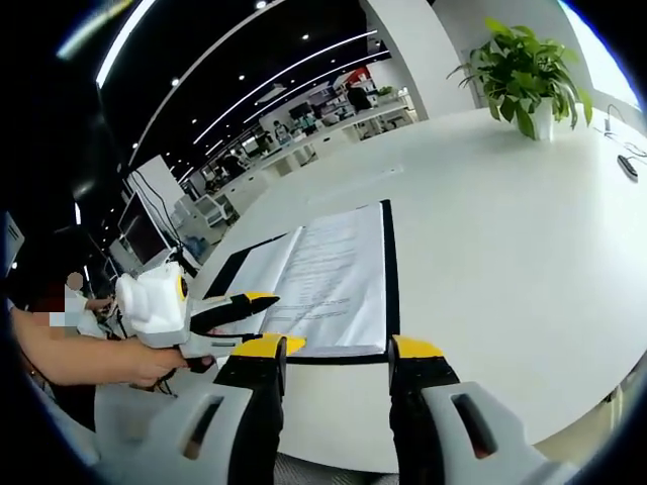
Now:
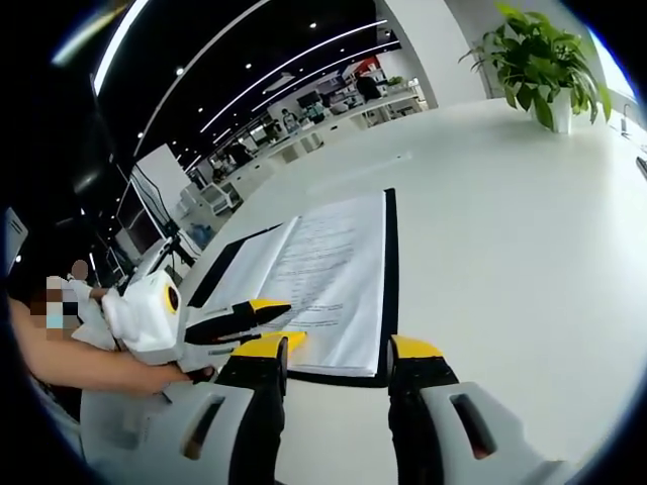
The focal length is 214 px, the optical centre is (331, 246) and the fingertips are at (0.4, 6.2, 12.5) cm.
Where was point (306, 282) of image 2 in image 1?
[316, 281]
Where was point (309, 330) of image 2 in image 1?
[321, 321]
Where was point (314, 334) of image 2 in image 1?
[326, 323]
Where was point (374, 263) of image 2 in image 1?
[375, 264]
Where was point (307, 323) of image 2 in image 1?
[319, 315]
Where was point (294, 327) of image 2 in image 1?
[306, 321]
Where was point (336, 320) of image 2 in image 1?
[345, 310]
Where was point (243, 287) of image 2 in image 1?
[255, 289]
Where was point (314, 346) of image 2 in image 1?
[326, 331]
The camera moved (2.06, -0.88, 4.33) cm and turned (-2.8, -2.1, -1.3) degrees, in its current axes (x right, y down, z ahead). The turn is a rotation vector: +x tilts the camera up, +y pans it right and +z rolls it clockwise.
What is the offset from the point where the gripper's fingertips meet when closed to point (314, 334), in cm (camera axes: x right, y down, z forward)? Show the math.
Same point in image 1: (326, 323)
Lens distortion: too large to triangulate
Depth by eye ≈ 19.9 cm
Right of the camera ≈ -1.7 cm
Down from the camera ≈ 8.7 cm
Offset = (right, down, depth) - fingertips = (-1.7, 8.7, 19.9) - (0.4, 6.2, 12.5) = (-2.1, 2.5, 7.4) cm
If I closed now, would that point be between the fingertips? no
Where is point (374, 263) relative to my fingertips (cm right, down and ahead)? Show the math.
Same point in image 1: (375, 264)
Lens distortion: small
With the camera's turn undone = (375, 264) rotated by (2.8, 2.1, 1.3) degrees = (383, 255)
Parallax in x = 383 - 374 = 9 px, too small to triangulate
Depth by eye ≈ 23.9 cm
Right of the camera = (x - centre x) · depth / focal length = (374 - 331) · 23.9 / 214 = 4.8 cm
Down from the camera = (y - centre y) · depth / focal length = (263 - 246) · 23.9 / 214 = 1.9 cm
Offset = (right, down, depth) - fingertips = (4.8, 1.9, 23.9) - (0.4, 6.2, 12.5) = (4.4, -4.3, 11.4) cm
If I closed now, would that point be between the fingertips? no
